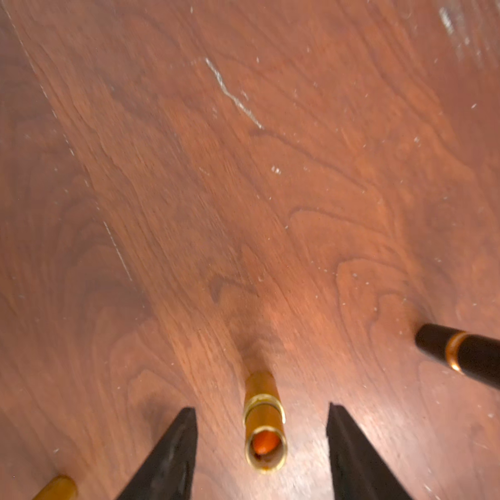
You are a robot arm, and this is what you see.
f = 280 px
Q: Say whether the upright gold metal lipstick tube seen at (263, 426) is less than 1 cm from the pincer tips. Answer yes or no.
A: No.
